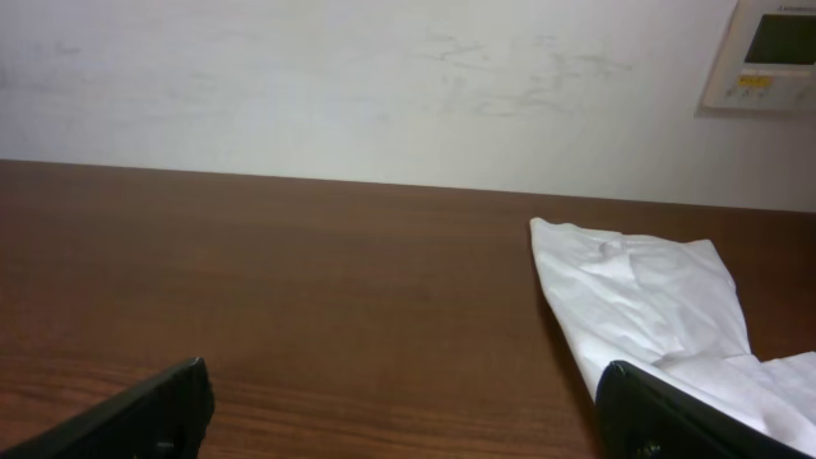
the white cloth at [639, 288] horizontal offset from tool tip (cm; positive means right)	+23.5
fingertip approach distance the white cloth (cm)	28.1
